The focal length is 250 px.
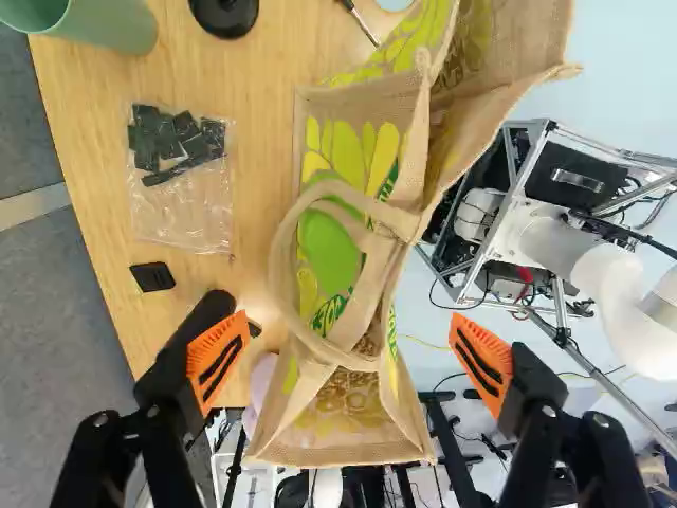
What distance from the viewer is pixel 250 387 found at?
654 mm

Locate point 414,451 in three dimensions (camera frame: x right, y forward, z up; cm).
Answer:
(7.3, 28.0, -20.8)

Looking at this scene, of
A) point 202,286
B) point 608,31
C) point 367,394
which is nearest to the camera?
point 367,394

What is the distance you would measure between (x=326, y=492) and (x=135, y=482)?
0.57 m

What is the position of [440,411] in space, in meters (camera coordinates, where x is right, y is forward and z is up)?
(0.662, 1.819, -1.061)

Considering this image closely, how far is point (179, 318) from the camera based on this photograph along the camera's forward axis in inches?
21.45

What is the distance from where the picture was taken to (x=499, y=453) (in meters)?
1.87

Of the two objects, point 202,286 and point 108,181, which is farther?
point 202,286

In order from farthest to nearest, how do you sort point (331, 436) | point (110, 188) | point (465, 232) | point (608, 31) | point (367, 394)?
point (608, 31) → point (465, 232) → point (110, 188) → point (367, 394) → point (331, 436)

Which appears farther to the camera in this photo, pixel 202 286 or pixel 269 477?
pixel 269 477

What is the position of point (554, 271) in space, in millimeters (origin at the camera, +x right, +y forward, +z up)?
(510, 624, -19)

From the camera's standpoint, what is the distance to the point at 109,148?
0.39 metres

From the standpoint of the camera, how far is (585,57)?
1012mm

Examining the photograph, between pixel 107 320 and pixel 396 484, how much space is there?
9.215 ft

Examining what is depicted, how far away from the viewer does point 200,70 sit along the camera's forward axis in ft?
1.19

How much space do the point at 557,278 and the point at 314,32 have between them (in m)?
0.88

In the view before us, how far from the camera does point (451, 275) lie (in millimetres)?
870

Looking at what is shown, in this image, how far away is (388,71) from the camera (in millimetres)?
233

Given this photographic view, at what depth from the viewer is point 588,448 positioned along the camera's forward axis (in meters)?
0.10

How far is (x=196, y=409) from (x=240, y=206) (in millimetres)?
398

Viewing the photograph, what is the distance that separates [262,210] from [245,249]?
8.7cm

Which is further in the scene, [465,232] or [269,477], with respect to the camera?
[269,477]

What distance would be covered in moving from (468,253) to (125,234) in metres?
0.89
